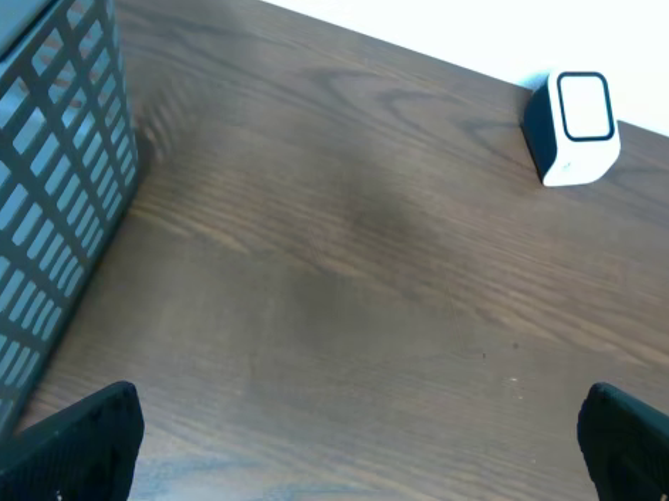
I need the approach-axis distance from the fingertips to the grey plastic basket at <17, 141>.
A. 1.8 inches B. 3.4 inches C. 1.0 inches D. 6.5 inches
D. 6.5 inches
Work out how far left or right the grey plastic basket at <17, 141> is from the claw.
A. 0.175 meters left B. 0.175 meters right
A. 0.175 meters left
